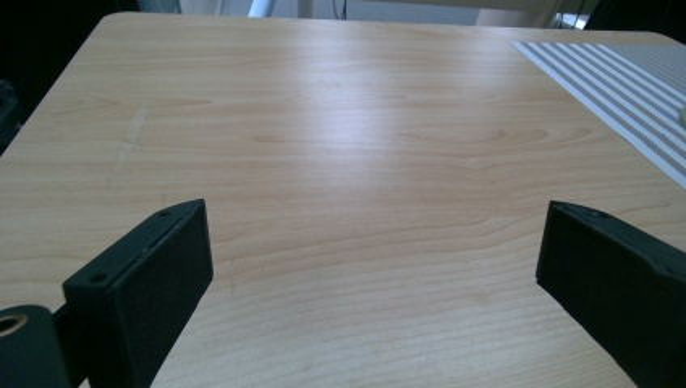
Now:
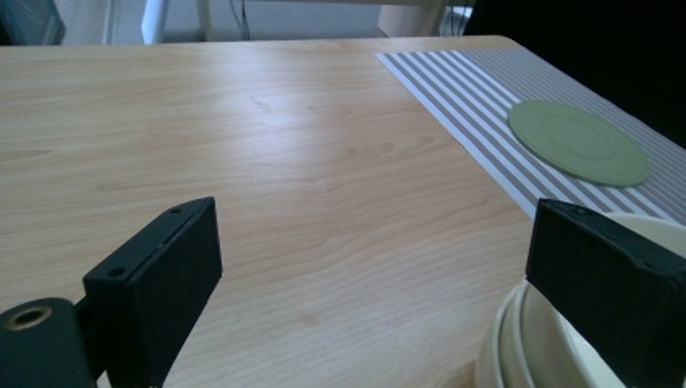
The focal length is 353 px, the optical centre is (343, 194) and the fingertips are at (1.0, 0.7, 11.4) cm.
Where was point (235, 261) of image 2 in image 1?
[393, 225]
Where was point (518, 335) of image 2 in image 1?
out of view
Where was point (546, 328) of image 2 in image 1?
out of view
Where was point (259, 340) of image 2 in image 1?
[428, 310]
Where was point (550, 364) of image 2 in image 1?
out of view
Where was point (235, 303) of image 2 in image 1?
[397, 267]
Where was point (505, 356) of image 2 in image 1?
out of view
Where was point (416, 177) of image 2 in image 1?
[578, 167]
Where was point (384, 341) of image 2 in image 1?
[570, 337]
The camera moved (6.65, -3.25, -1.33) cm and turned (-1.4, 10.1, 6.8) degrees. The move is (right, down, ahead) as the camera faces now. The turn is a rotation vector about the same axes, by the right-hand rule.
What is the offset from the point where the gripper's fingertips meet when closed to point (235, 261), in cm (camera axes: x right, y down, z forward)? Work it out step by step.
Same point in image 1: (393, 225)
Lens distortion: small
With the camera's turn undone = (393, 225) rotated by (1.4, -10.1, -6.8) degrees = (333, 214)
Shift in x = 333 - 235 = 98 px
Pixels from centre = 333 - 343 = -10 px
Depth = (focal length * move right - pixels from centre * move ahead) / shift = (353 * 6.65 - (-10) * (-1.33)) / 98 = (2347.45 - 13.3) / 98 = 2334.15 / 98 = 23.8 cm
Right of the camera = (x - centre x) * depth / focal length = (235 - 343) * 23.8 / 353 = -7.3 cm
Down from the camera = (y - centre y) * depth / focal length = (261 - 194) * 23.8 / 353 = 4.5 cm
Offset = (right, down, depth) - fingertips = (-7.3, 4.5, 23.8) - (1.0, 0.7, 11.4) = (-8.3, 3.8, 12.4) cm
Between the fingers? no
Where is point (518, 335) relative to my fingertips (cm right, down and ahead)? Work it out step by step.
Same point in image 1: out of view, so can't triangulate
Depth ~ 14.6 cm
Right of the camera = (x - centre x) * depth / focal length = (518 - 343) * 14.6 / 353 = 7.2 cm
Down from the camera = (y - centre y) * depth / focal length = (335 - 194) * 14.6 / 353 = 5.8 cm
Offset = (right, down, depth) - fingertips = (7.2, 5.8, 14.6) - (1.0, 0.7, 11.4) = (6.2, 5.1, 3.2) cm
Between the fingers? no
